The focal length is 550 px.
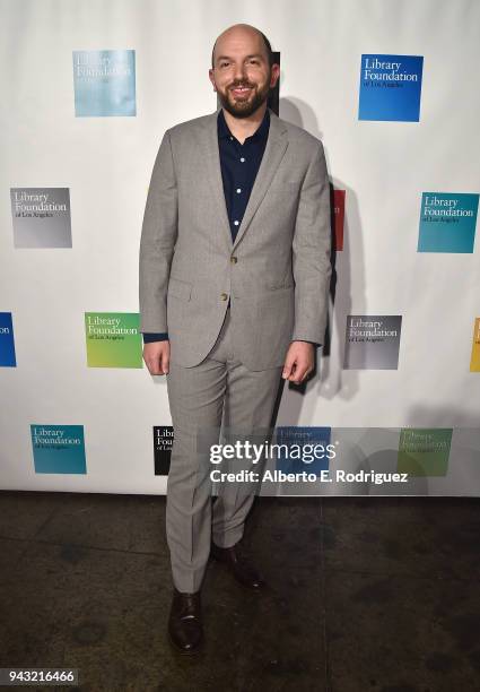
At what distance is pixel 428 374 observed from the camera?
255 centimetres

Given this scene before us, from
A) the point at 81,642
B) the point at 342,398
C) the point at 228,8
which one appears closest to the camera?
the point at 81,642

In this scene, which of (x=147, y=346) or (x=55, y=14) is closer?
(x=147, y=346)

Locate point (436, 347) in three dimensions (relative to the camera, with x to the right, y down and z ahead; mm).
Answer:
(902, 8, 2518)

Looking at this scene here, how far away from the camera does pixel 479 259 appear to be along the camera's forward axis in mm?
2432

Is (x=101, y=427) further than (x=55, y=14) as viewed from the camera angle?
Yes

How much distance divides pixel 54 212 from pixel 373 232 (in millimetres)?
1374

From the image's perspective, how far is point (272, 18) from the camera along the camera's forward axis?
7.12ft

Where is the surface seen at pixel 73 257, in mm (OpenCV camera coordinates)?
(-730, -390, 2412)

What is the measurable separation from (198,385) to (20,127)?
1383 mm

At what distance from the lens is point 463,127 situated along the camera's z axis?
7.51 feet

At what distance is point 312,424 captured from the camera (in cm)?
258

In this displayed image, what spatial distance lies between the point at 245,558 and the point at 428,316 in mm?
1315

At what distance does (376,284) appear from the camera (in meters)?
2.43

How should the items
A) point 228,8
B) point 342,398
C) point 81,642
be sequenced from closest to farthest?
point 81,642
point 228,8
point 342,398

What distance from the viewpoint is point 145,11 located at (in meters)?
2.19

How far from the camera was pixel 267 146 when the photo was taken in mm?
1754

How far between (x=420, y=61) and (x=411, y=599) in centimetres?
210

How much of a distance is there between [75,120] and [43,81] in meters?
0.19

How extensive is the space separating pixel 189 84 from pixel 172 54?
129 mm

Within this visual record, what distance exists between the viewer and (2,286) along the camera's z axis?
2.45m

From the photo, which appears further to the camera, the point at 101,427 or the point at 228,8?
the point at 101,427

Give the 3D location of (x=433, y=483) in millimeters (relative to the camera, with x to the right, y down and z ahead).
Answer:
(949, 674, 2697)
